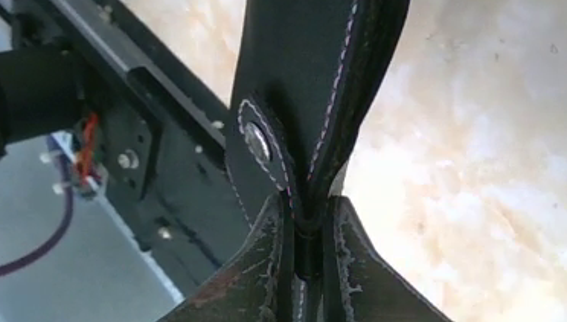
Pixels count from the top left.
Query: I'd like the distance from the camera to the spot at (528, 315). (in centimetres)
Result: ~26 cm
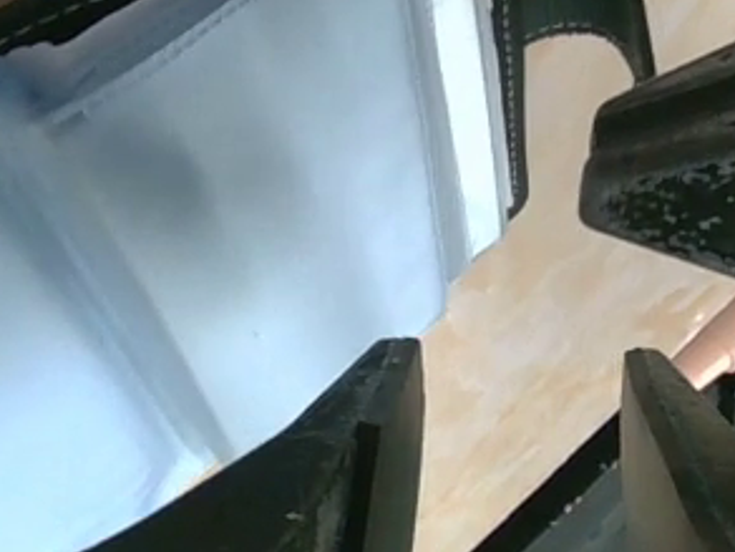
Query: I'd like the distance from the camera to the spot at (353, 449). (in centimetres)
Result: ~11 cm
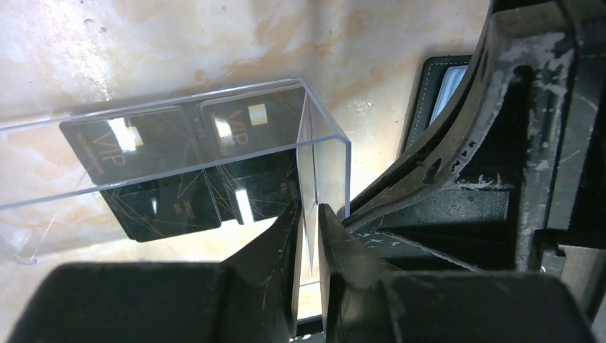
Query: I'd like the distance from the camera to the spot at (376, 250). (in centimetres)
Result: ~14 cm
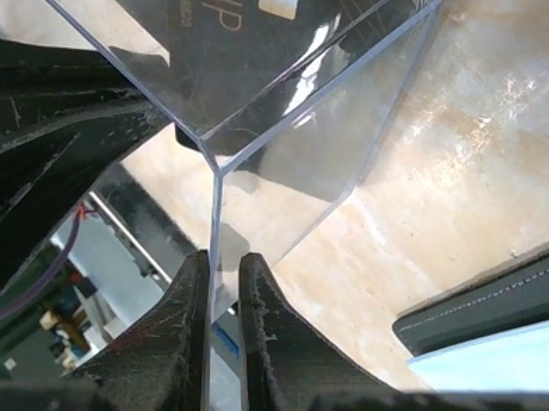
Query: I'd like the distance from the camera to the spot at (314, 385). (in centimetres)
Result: ~7 cm
